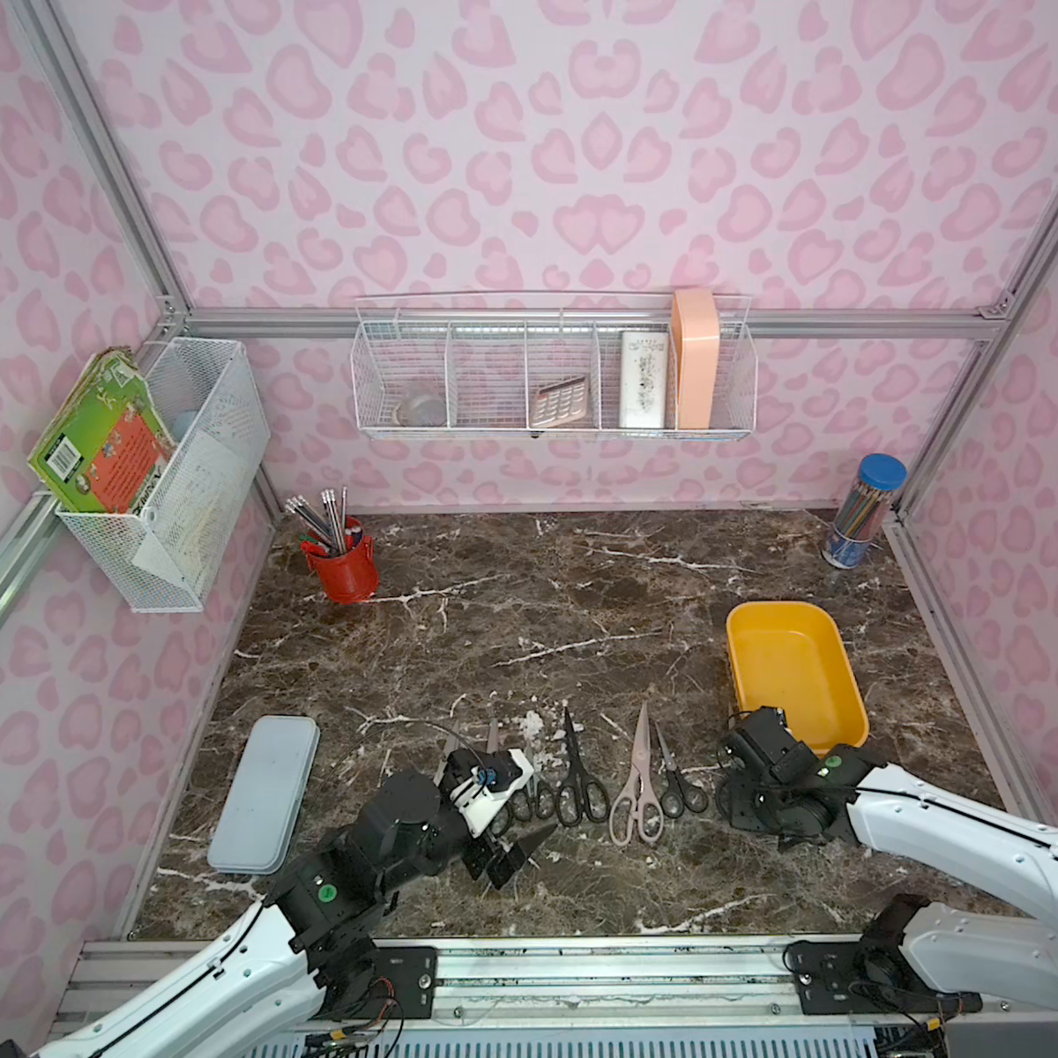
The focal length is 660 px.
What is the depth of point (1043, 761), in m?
0.946
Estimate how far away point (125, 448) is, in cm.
76.5
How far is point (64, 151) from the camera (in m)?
0.756
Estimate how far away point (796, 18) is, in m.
0.732
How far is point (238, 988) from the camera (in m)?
0.517
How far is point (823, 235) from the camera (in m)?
0.907
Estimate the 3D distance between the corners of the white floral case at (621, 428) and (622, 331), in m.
0.137
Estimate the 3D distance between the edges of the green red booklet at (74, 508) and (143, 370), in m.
0.185
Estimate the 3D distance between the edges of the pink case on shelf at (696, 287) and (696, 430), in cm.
18.7
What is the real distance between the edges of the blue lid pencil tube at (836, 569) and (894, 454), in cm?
21.9
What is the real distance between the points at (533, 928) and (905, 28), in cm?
111.4
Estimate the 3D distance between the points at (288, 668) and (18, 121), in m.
0.729
